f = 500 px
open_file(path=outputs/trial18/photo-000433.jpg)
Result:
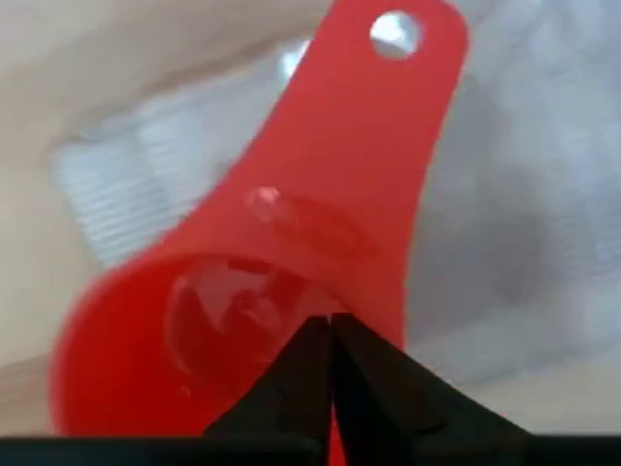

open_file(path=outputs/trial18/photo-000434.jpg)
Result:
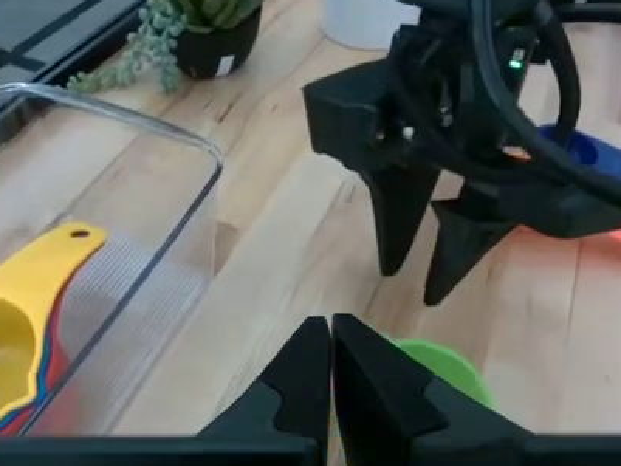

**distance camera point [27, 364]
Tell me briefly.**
In camera coordinates, point [27, 364] has a depth of 24.8 centimeters.

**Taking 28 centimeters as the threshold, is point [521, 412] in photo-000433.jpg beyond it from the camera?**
no

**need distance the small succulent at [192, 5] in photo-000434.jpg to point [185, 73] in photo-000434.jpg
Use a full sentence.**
Point [185, 73] in photo-000434.jpg lies at a distance from the small succulent at [192, 5] in photo-000434.jpg of about 7.3 centimeters.

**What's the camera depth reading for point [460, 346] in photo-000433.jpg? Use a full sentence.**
Judging by eye, point [460, 346] in photo-000433.jpg is 16.4 centimeters from the camera.

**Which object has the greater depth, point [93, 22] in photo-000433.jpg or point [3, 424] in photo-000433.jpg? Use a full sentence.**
Of point [93, 22] in photo-000433.jpg and point [3, 424] in photo-000433.jpg, the more distant from the viewpoint is point [3, 424] in photo-000433.jpg.

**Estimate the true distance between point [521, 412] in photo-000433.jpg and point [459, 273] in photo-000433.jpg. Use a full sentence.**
The estimated distance from point [459, 273] in photo-000433.jpg to point [521, 412] in photo-000433.jpg is 5.3 centimeters.

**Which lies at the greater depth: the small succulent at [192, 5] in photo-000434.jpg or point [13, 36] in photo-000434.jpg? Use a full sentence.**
Ranking the small succulent at [192, 5] in photo-000434.jpg and point [13, 36] in photo-000434.jpg by depth, the farther comes out as point [13, 36] in photo-000434.jpg.

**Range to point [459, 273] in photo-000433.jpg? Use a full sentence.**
From the lens, point [459, 273] in photo-000433.jpg is about 15.9 centimeters away.

